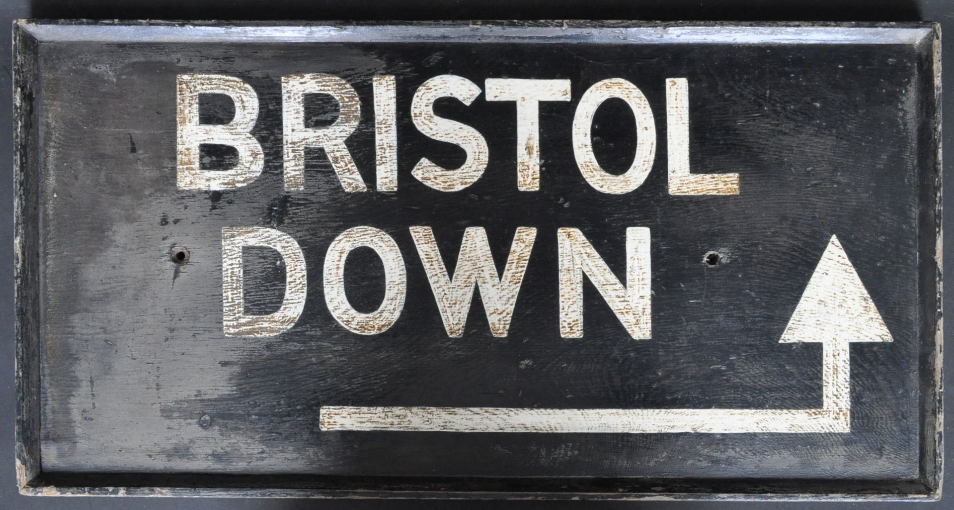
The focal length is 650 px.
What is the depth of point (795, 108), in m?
0.434
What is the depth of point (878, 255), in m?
0.431
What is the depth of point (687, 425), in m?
0.433
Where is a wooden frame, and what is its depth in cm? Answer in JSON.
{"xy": [461, 489], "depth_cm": 43.1}
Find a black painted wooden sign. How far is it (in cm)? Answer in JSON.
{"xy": [482, 262], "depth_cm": 43.3}
